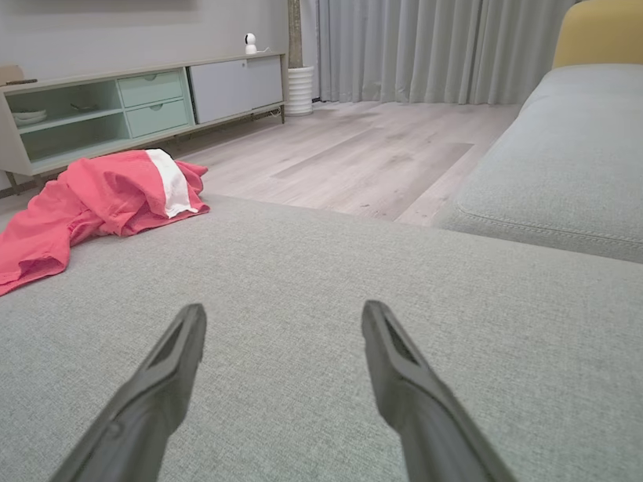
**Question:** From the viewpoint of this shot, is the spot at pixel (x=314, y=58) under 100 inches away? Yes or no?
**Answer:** no

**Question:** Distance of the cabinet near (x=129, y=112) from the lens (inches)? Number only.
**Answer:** 78.1

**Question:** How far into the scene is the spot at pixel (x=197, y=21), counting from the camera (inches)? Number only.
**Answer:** 101.8

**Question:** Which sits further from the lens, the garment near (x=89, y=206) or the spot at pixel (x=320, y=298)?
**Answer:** garment near (x=89, y=206)

